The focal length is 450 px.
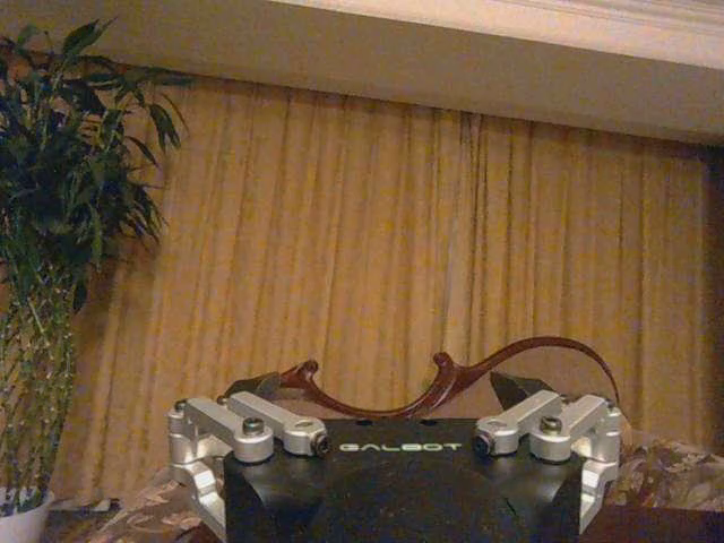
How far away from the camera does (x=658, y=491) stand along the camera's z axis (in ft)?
4.17

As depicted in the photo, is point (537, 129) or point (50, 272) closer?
point (50, 272)

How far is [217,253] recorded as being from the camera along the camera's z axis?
7.660ft

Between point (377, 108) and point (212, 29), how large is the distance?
95.5cm

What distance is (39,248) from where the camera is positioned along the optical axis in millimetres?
1574

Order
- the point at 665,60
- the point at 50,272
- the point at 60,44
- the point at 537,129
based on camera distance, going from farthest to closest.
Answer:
the point at 537,129
the point at 60,44
the point at 665,60
the point at 50,272

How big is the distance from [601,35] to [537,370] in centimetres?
140.8

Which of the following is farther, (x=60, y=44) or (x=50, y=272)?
(x=60, y=44)

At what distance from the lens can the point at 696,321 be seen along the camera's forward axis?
2600mm

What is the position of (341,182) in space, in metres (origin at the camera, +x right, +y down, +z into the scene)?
(-0.121, -0.516, 2.447)

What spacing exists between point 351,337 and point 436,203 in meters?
0.88

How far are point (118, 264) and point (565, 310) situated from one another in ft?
7.94

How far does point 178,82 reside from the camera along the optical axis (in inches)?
73.11

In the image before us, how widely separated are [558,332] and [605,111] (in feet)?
3.95

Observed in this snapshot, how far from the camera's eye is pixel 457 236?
2482mm

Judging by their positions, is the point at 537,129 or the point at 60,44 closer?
the point at 60,44

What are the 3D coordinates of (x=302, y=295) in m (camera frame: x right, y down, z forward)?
(-0.320, 0.101, 2.362)

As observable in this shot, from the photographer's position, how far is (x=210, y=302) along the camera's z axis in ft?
7.58

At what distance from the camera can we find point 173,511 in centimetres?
100.2

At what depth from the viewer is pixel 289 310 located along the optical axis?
2349mm

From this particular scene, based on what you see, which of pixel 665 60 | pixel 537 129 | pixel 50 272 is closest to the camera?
pixel 50 272

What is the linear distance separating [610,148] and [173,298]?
2656 mm

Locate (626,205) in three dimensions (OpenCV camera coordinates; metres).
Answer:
(1.573, -0.427, 2.642)
